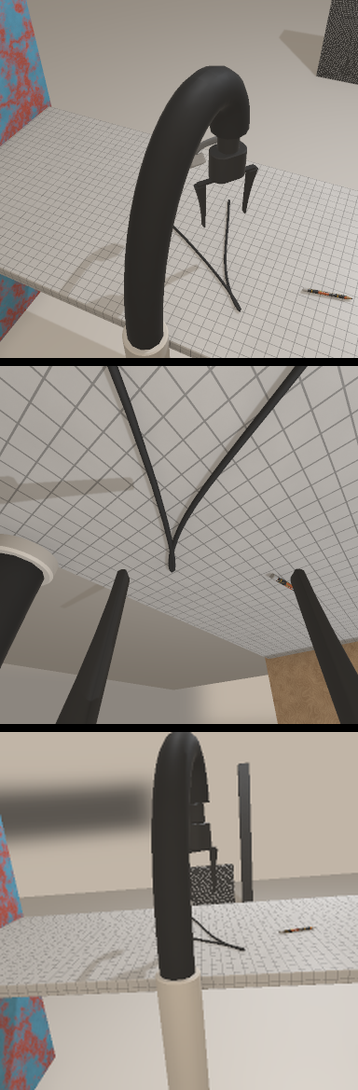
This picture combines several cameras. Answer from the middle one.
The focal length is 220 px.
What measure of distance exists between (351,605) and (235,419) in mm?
413

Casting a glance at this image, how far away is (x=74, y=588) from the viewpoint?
1.76 m

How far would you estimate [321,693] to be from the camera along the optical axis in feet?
1.76

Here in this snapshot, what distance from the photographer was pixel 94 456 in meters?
0.19

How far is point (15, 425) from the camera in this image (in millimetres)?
180

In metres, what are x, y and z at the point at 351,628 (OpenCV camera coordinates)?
(0.399, 0.192, 0.466)

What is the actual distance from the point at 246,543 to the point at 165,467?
137 millimetres

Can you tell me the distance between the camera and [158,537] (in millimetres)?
266

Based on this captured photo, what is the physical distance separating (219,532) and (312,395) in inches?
5.86

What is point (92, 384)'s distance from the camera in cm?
15.4

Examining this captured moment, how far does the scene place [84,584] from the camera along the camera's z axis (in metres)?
1.71

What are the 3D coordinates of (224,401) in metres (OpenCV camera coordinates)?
(0.034, -0.103, 0.155)

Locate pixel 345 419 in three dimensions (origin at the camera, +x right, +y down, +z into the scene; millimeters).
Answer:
(127, -96, 155)

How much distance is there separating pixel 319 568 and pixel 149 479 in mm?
268

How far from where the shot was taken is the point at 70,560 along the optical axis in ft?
1.01

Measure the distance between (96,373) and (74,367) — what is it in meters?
0.01

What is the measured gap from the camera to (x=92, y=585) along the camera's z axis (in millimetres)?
1718
